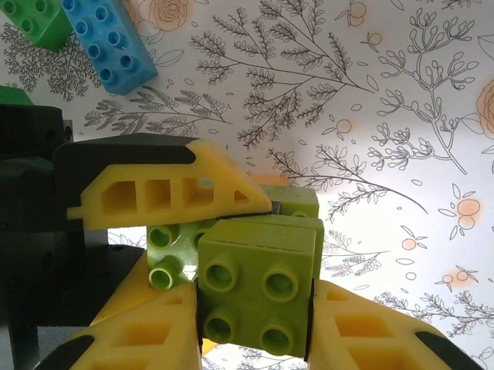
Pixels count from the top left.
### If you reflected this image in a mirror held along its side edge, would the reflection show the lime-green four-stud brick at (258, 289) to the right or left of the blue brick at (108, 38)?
left

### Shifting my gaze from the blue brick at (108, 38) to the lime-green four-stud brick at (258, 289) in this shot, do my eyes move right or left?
right

